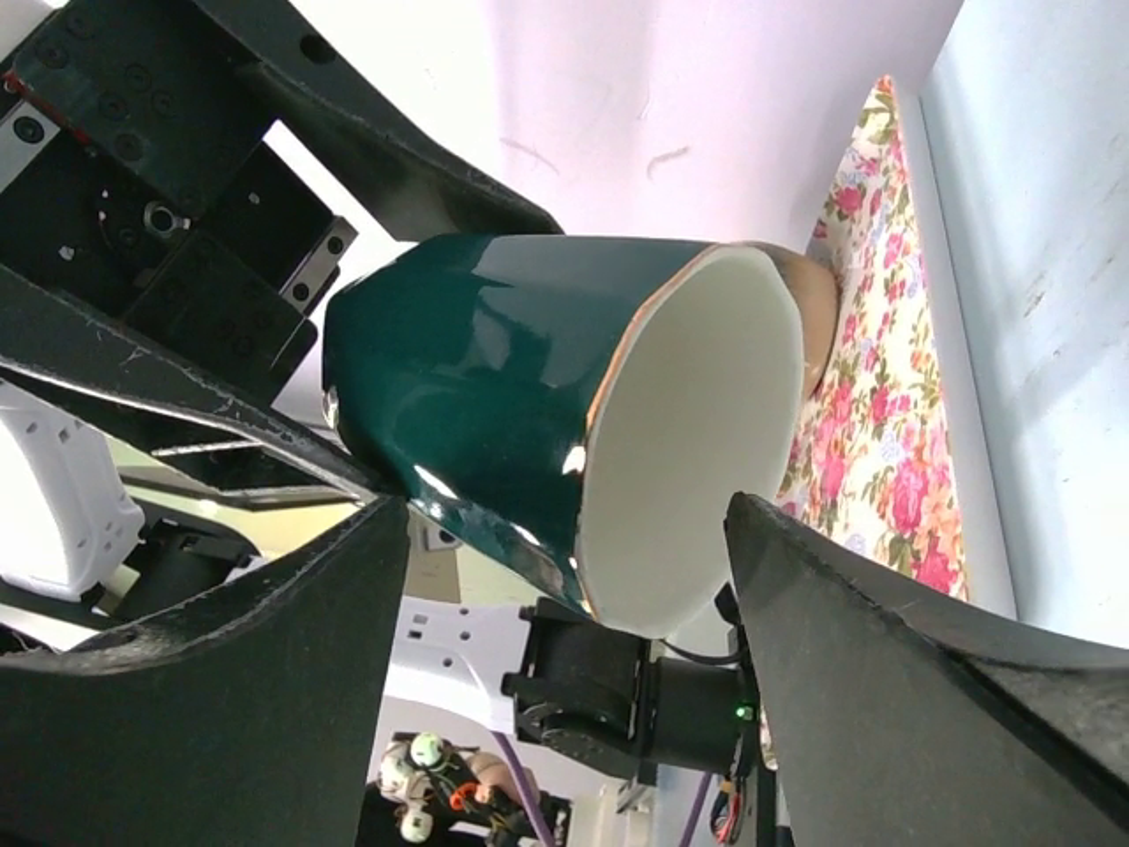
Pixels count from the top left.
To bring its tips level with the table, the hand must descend one hundred twenty-six millimetres.
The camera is one hundred twenty-two millimetres above the table.
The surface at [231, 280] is two hundred thirty-seven millimetres above the table.
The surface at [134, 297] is two hundred fifty-four millimetres above the table.
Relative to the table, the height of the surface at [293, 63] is two hundred sixteen millimetres.
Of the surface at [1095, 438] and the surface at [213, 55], the surface at [213, 55] is higher.
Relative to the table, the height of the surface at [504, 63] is two hundred nineteen millimetres.
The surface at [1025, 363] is zero millimetres above the table.
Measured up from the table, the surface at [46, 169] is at two hundred seventy-one millimetres.
